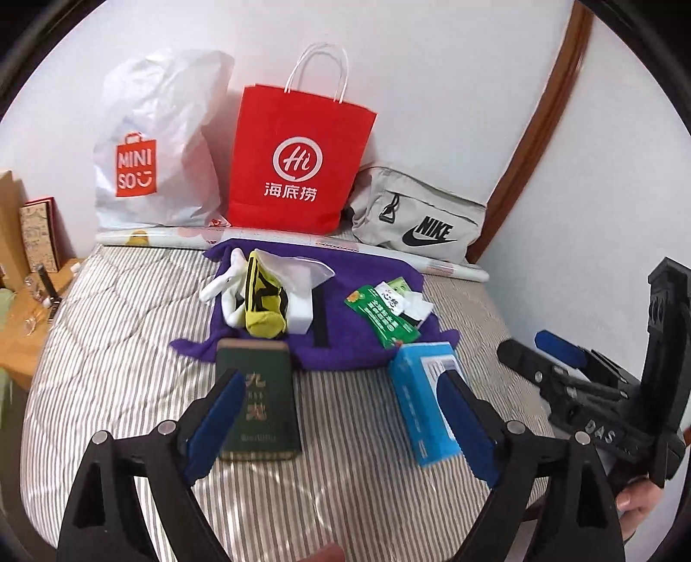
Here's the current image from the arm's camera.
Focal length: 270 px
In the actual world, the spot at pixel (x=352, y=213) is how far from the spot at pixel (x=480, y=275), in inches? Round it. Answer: Around 14 inches.
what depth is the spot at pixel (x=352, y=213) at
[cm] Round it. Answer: About 55 centimetres from the camera.
